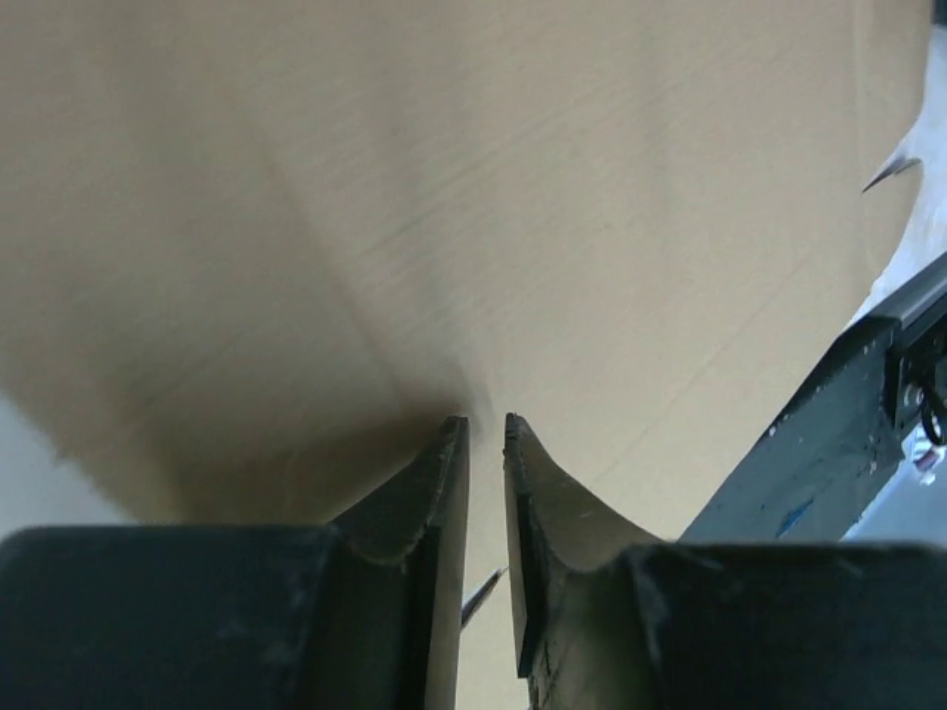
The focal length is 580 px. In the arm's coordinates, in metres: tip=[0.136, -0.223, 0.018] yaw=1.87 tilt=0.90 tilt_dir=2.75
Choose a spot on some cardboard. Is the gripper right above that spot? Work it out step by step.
Cardboard: pixel (307, 230)
Spot straight below the gripper: (470, 424)
Offset right in the picture: about -0.042 m
Offset up in the picture: about 0.052 m
Picture right, in the arm's axes = (cos(yaw), sin(yaw)) = (cos(1.87), sin(1.87)) = (-0.295, 0.956)
Picture up, in the arm's axes = (-sin(yaw), cos(yaw)) = (-0.956, -0.295)
Move = offset right * picture right + offset up * picture up = -0.042 * (-0.295, 0.956) + 0.052 * (-0.956, -0.295) = (-0.037, -0.055) m
Goal = tip + move = (0.136, -0.223) + (-0.037, -0.055) = (0.099, -0.278) m
Length of the move = sqrt((-0.037)^2 + (-0.055)^2) = 0.066 m
Lined up (within 0.02 m)? 0.066 >= 0.02, so no
